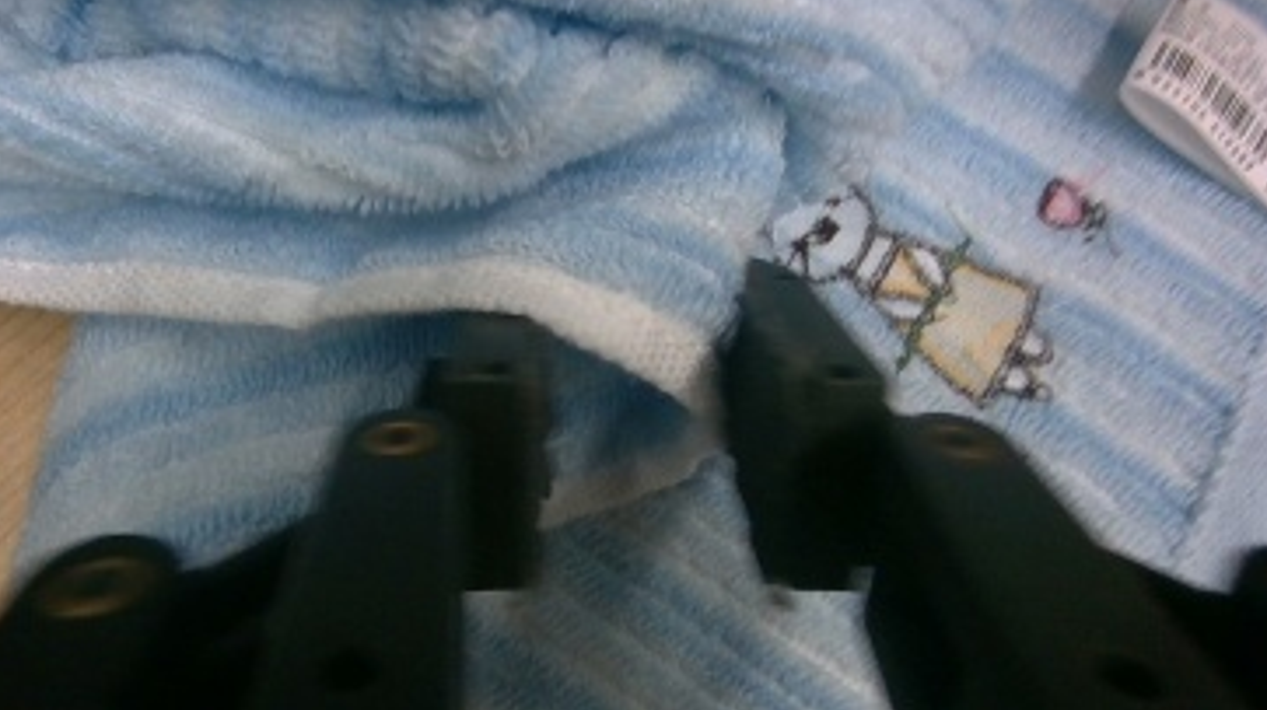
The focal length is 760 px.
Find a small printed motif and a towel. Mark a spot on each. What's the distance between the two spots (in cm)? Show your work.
Small printed motif: at (957, 306), depth ≈ 12.1 cm
Towel: at (260, 113), depth ≈ 9.2 cm
Difference in the image plane ≈ 10.3 cm
Depth difference = 12.1 - 9.2 = 2.9 cm
Total distance = √(difference in the image plane² + depth difference²) = √(10.3² + 2.9²) = 10.7 cm
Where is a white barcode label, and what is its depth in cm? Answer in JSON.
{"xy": [1216, 82], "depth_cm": 13.1}
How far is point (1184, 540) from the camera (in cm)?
11.2
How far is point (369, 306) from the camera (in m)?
0.092
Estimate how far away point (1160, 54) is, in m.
0.132
